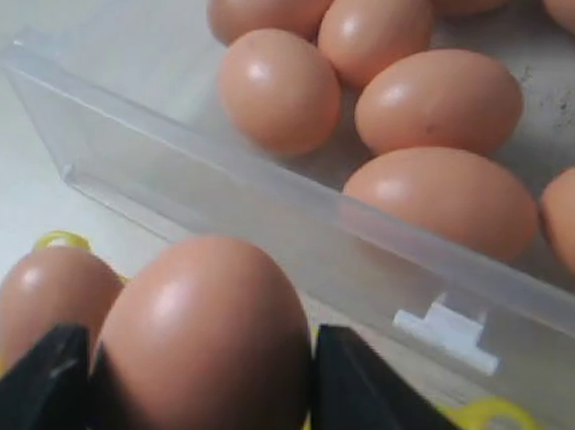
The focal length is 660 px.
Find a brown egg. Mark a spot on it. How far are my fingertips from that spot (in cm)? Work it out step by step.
Where the fingertips would meet: pixel (205, 370), depth ~ 12.0 cm
Brown egg: pixel (202, 371), depth ~ 10.4 cm
Forward = object depth - fingertip depth = 10.4 - 12.0 = -1.6 cm
Right of the fingertips ~ 0.0 cm
Down from the fingertips ~ -0.4 cm
Total distance = sqrt(forward**2 + right**2 + down**2) = sqrt((-1.6)**2 + 0.0**2 + (-0.4)**2) = 1.6 cm
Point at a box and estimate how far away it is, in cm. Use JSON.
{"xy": [158, 150], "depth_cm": 21.1}
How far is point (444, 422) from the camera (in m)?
0.085
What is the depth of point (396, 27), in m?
0.248
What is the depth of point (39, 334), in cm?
17.3
